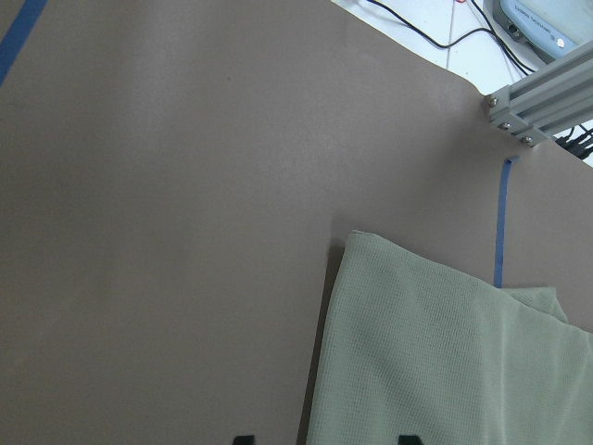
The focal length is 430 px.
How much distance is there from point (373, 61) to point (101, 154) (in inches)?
9.36

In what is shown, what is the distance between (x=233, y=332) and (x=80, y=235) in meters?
0.103

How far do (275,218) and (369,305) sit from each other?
0.093 meters

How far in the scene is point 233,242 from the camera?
0.277 metres

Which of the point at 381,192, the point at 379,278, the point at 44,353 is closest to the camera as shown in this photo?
the point at 44,353

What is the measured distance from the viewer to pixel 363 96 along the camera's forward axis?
356 mm

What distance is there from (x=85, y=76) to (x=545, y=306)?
423mm

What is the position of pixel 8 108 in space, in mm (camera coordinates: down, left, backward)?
(-63, 157, -234)

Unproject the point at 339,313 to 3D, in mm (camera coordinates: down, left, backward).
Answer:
(61, -29, -298)

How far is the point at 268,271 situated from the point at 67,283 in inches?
4.60

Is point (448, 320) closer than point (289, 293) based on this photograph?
No

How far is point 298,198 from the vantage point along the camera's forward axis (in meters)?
0.307

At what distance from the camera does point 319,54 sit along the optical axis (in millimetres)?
344

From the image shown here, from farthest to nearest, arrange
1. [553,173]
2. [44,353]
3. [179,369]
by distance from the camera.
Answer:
1. [553,173]
2. [179,369]
3. [44,353]

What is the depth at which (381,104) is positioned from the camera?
0.364m

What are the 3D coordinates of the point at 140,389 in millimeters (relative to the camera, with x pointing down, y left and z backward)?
(89, 85, -234)

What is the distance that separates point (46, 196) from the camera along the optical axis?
0.233m

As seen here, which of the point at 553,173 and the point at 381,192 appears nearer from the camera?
the point at 381,192

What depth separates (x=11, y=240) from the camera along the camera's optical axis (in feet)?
0.725

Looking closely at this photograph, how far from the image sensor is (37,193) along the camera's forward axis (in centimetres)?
23.1

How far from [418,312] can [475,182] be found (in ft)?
0.480

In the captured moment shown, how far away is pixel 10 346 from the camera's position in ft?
0.693

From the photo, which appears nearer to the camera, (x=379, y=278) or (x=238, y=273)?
(x=238, y=273)
